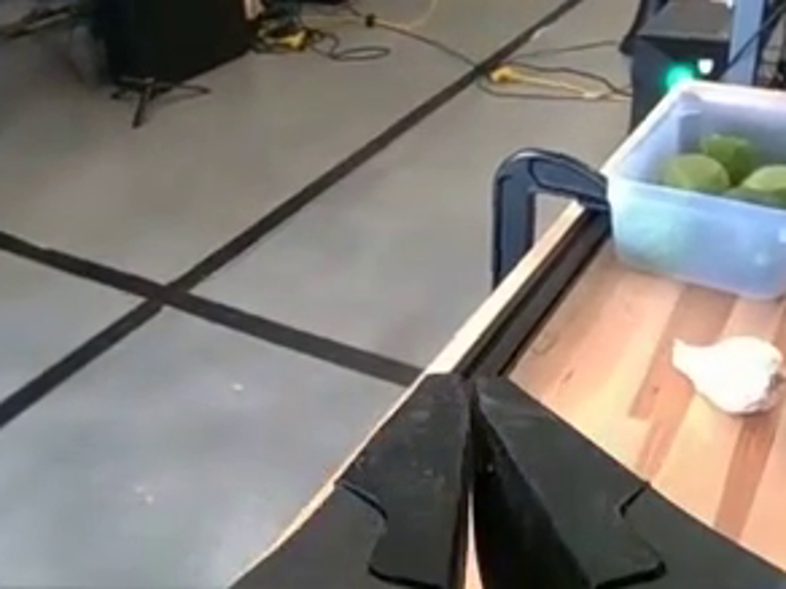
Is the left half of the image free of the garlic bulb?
Yes

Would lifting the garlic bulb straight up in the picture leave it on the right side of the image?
Yes

